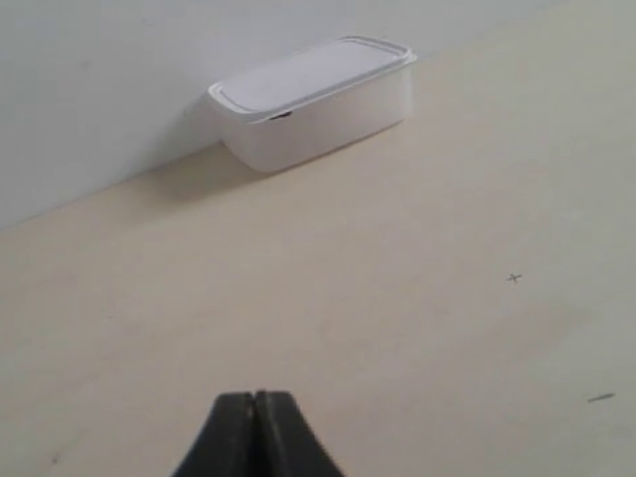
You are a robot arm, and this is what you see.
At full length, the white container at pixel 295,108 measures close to 18.8 centimeters.
